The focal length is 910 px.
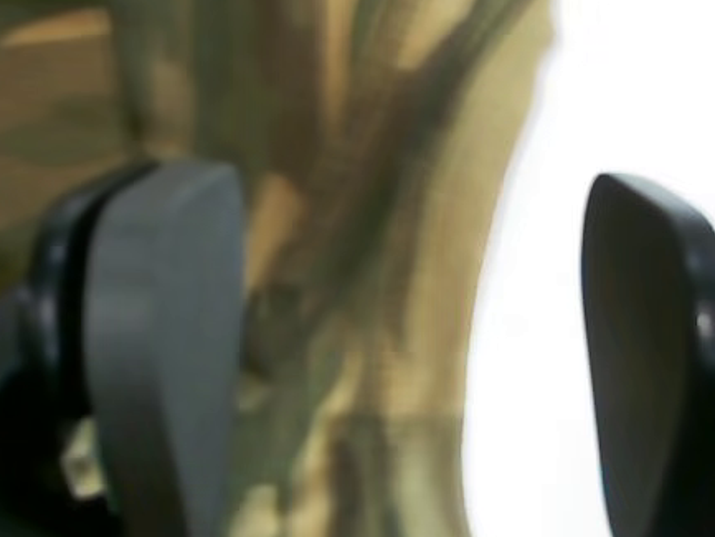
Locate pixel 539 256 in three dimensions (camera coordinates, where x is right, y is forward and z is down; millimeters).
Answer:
(44, 216, -3)

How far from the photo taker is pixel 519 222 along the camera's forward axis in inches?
8.43

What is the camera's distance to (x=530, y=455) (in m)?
0.220

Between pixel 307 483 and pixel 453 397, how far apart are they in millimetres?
39

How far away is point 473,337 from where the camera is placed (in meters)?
0.215

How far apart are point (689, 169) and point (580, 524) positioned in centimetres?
9.2

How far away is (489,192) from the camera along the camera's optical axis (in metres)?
0.208

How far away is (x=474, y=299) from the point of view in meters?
0.211

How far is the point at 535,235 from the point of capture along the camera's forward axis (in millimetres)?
215

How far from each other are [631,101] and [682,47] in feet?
0.058

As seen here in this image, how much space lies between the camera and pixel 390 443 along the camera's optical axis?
205 millimetres

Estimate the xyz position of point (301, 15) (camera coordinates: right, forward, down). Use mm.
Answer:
(-11, 194, -53)

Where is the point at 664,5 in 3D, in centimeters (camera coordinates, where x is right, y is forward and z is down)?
(7.2, 21.2, -6.1)

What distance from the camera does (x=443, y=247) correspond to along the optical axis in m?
0.204

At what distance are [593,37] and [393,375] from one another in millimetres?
91

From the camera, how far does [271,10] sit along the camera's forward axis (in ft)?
0.639
